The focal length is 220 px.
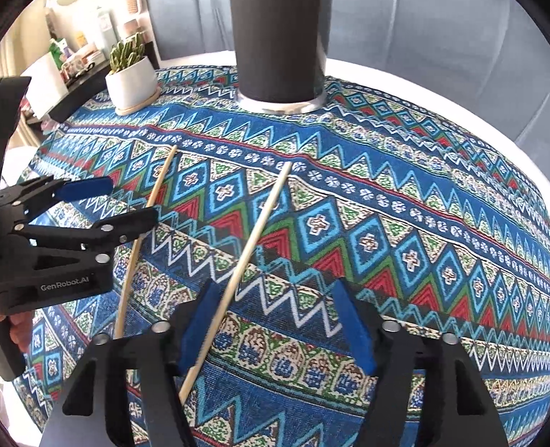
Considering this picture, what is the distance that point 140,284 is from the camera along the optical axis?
0.124m

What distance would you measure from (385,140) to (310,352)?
207 millimetres

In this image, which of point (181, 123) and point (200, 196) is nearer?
point (200, 196)

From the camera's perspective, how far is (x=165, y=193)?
165mm

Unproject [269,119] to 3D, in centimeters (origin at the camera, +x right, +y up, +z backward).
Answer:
(-0.6, 10.9, -21.5)

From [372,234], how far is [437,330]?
3.29 inches

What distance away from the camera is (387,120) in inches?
8.76

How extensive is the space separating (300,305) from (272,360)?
35 millimetres

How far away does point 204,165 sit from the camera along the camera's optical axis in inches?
7.03

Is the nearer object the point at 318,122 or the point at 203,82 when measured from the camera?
the point at 318,122

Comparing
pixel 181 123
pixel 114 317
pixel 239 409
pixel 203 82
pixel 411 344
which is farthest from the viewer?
pixel 203 82

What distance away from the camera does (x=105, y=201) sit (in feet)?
0.538

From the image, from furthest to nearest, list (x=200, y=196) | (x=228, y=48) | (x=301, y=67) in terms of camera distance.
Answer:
(x=228, y=48), (x=301, y=67), (x=200, y=196)

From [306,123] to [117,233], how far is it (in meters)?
0.194

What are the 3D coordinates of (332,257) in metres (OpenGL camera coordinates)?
(0.036, -0.021, -0.134)

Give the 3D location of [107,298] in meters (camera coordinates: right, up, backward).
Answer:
(-0.120, -0.053, -0.118)

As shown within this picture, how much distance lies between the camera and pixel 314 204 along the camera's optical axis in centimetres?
15.6

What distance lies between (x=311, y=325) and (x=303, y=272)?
32 mm

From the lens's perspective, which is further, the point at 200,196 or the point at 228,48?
the point at 228,48

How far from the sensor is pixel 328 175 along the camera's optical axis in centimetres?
17.0

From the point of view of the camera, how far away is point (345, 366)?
0.325ft

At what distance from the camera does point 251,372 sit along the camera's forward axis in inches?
3.91

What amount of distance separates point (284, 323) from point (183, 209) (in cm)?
10.8
